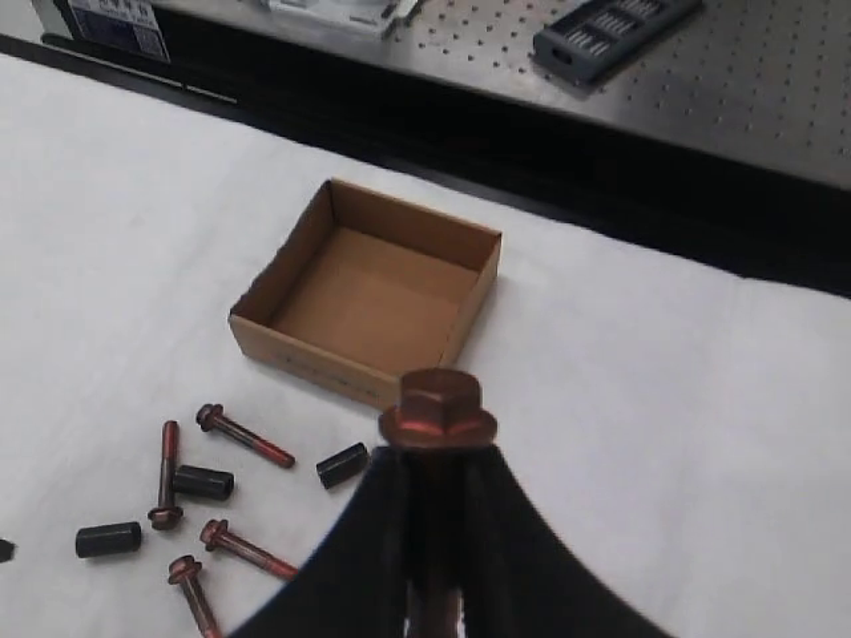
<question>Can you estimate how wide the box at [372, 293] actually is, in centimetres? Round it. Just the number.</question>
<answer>16</answer>
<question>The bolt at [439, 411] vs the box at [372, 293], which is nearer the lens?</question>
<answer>bolt</answer>
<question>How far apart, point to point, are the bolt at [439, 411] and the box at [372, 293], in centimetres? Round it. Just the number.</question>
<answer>43</answer>
